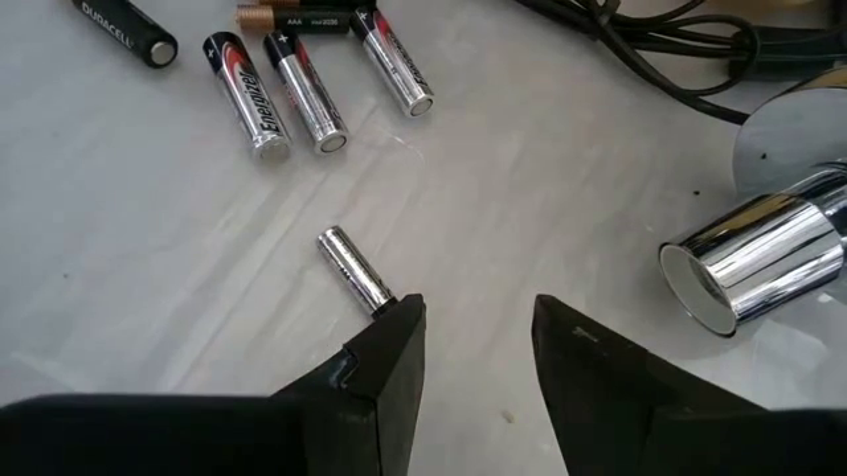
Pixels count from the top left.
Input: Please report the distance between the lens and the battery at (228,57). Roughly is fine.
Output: 0.15 m
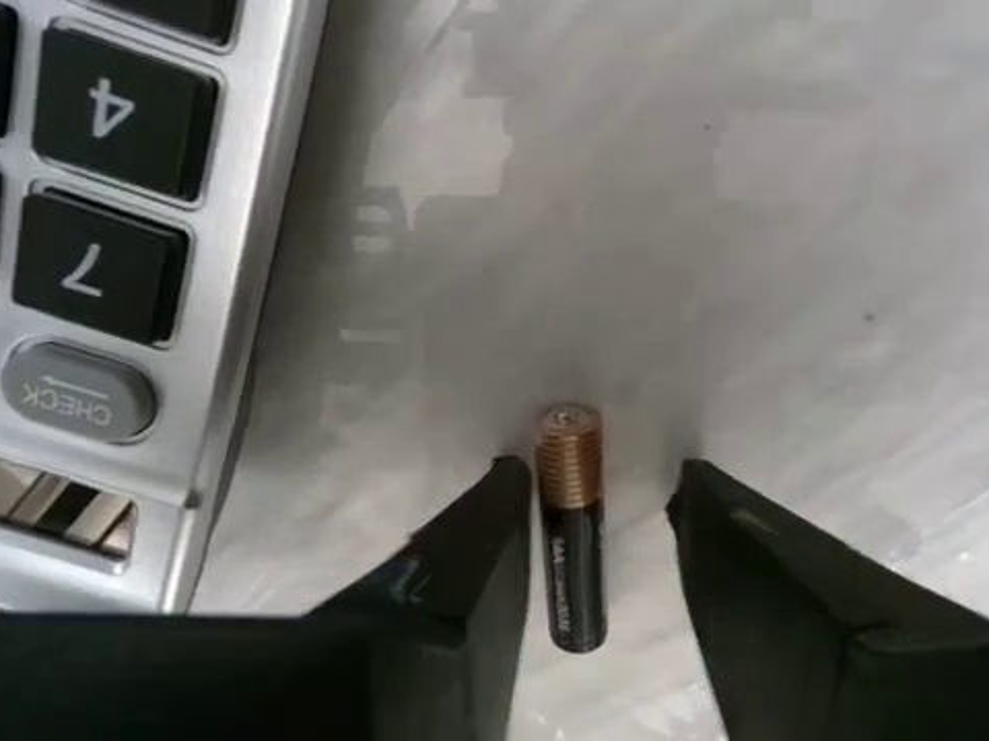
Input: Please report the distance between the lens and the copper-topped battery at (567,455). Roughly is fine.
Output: 0.10 m
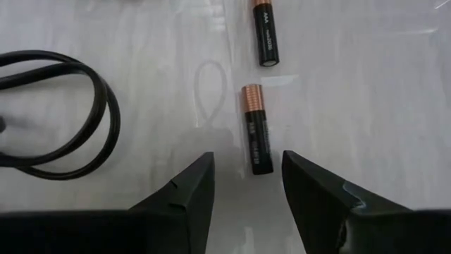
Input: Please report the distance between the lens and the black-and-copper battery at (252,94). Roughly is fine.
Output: 0.12 m
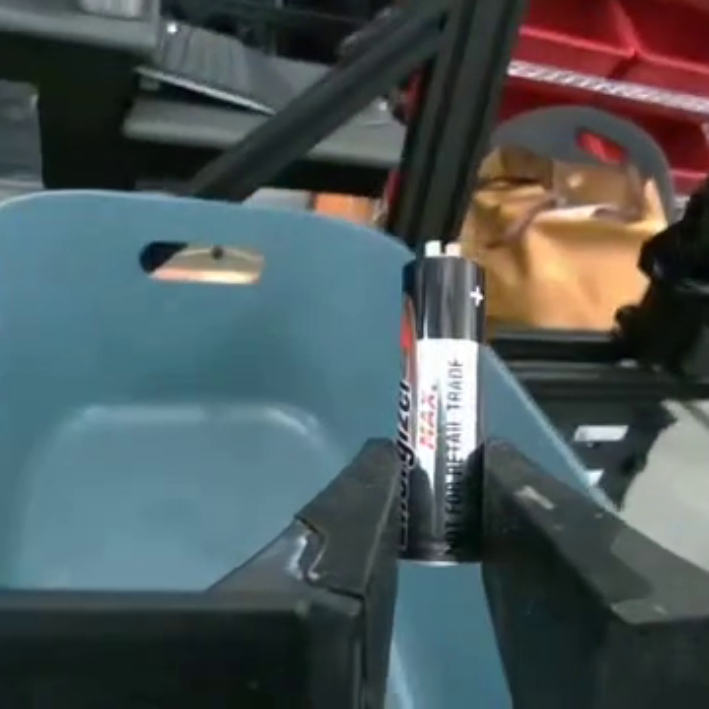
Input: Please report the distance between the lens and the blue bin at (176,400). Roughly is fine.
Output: 0.34 m
